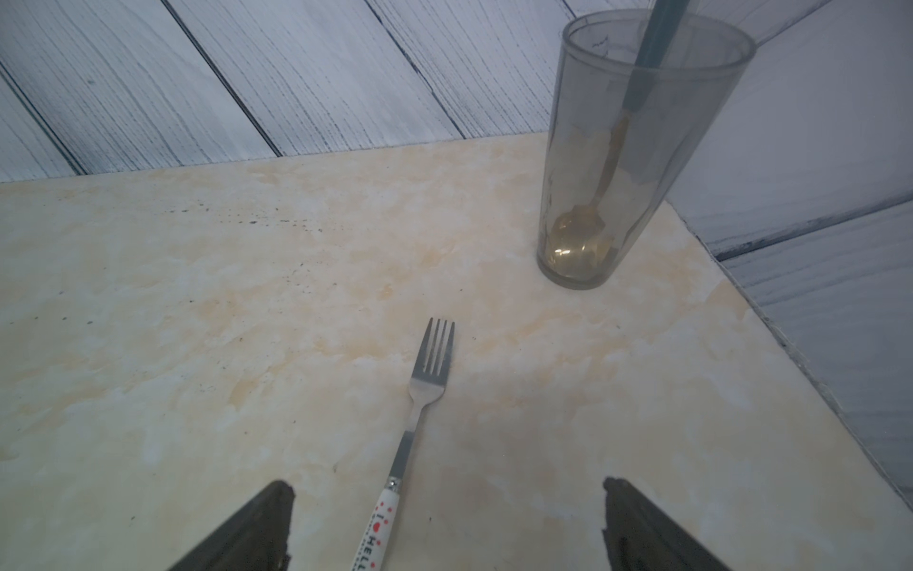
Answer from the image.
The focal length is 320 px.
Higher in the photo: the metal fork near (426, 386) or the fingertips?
the metal fork near (426, 386)
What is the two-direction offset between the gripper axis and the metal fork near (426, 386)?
0.7 inches to the left, 1.9 inches down
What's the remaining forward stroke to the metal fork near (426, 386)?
3.6 inches
